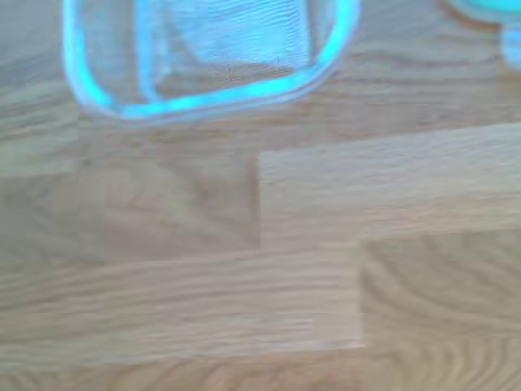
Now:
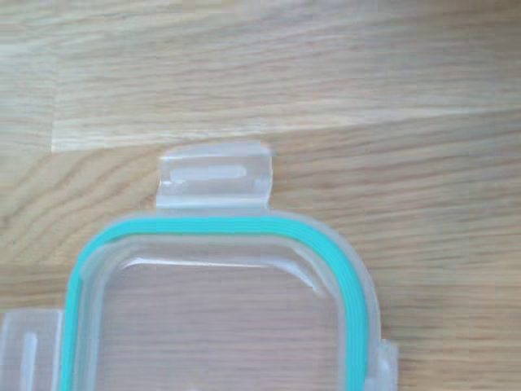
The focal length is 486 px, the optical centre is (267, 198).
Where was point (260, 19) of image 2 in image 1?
out of view
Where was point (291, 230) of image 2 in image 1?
out of view
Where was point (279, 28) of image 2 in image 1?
out of view
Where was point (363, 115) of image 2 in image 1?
out of view
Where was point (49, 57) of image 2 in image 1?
out of view
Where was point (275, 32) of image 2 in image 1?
out of view
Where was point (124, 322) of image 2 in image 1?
out of view
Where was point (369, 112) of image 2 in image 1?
out of view
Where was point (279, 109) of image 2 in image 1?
out of view
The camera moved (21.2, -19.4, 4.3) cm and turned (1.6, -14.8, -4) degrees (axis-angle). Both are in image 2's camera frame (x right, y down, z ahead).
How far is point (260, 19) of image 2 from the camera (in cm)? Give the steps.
In image 1: out of view, so can't triangulate
Depth by eye ≈ 19.8 cm
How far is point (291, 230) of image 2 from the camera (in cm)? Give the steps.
In image 1: out of view, so can't triangulate
Depth by eye ≈ 17.9 cm
